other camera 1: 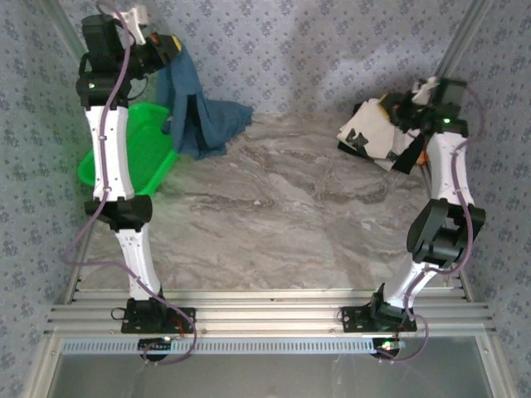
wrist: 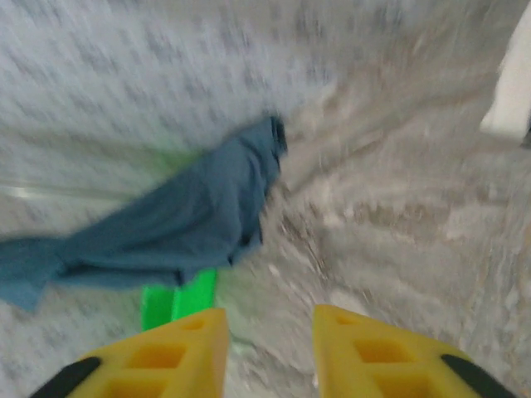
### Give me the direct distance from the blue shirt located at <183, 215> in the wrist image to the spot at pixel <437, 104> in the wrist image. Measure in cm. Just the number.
42.8

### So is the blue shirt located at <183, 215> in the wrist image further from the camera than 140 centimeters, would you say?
No.

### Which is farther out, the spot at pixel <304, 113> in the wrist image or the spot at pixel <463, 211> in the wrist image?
spot at pixel <304, 113> in the wrist image

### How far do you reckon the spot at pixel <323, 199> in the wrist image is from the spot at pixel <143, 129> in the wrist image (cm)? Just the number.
34.1

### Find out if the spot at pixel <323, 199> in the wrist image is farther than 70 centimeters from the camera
No.

